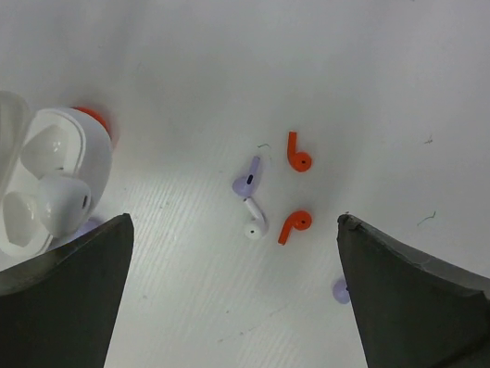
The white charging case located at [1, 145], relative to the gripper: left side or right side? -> left
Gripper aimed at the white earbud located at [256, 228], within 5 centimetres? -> no
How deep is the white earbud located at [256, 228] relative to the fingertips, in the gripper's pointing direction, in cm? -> 6.9 centimetres
